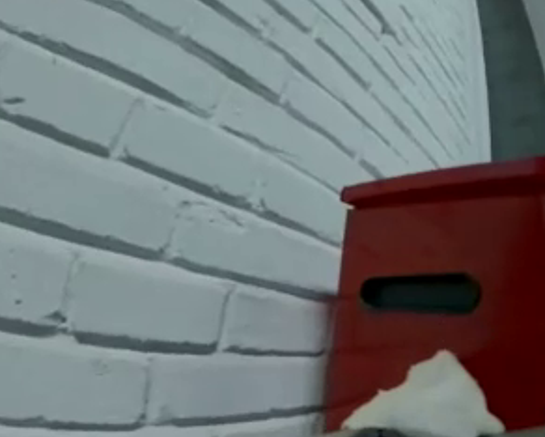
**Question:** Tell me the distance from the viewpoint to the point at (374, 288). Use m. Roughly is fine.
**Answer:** 0.21

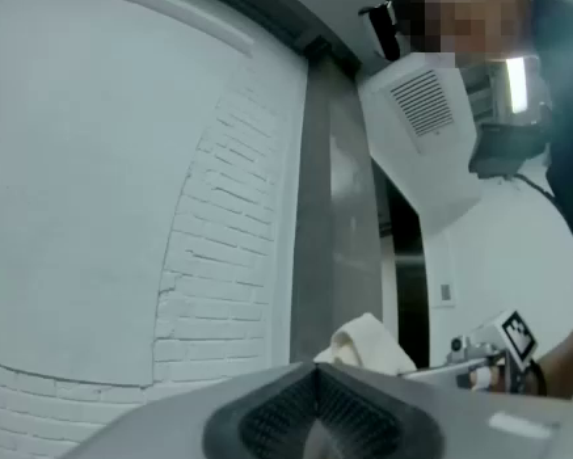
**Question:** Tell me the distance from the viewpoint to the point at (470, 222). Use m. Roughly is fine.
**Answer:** 2.21

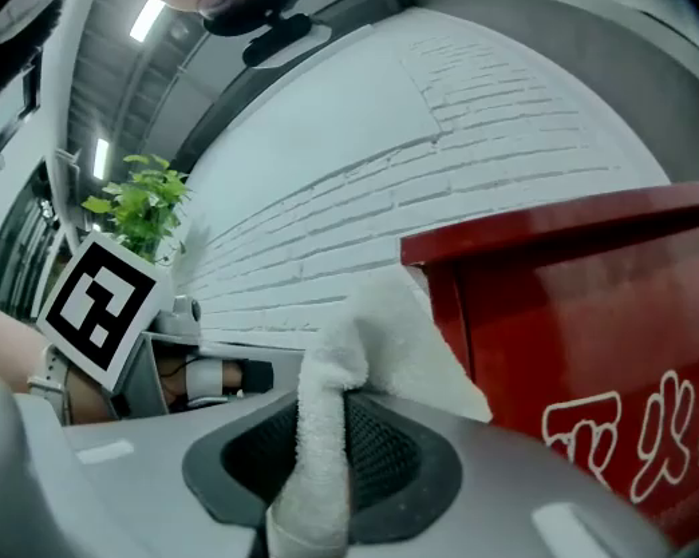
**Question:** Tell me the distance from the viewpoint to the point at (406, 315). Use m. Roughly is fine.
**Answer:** 0.12

